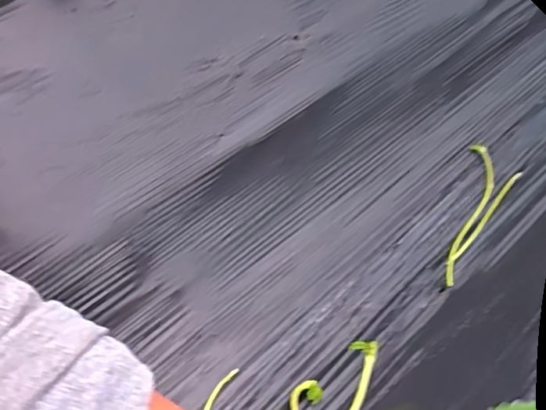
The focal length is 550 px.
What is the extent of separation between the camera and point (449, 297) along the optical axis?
20.11 inches

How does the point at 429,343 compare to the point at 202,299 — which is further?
the point at 202,299

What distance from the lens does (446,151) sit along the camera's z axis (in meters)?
0.654

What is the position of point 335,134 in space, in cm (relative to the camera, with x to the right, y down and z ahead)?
(6.7, -7.5, 59.0)

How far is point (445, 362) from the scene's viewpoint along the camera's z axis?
1.402ft

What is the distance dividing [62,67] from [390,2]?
37.9cm

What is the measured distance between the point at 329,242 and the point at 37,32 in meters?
0.333

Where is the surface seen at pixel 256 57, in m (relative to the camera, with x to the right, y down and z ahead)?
(-0.016, -0.143, 0.534)

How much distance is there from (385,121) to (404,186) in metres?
0.077

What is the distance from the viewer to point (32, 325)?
0.615ft

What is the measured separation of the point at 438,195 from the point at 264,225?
212 millimetres

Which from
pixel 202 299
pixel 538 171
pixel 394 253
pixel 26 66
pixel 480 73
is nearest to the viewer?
pixel 26 66

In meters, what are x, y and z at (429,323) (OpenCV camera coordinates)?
(0.139, 0.106, 0.491)

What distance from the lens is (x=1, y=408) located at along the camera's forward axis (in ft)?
0.560

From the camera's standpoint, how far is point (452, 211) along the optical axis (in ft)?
1.979

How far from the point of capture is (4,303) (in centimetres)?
18.9

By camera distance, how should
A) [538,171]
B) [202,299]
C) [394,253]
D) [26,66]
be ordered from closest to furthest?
[26,66], [202,299], [394,253], [538,171]

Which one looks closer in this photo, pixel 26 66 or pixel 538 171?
pixel 26 66

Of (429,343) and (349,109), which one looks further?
(349,109)

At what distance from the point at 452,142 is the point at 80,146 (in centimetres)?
42.7

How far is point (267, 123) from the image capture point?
543 millimetres

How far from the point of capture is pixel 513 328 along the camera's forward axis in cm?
41.6

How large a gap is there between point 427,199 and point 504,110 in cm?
18.6
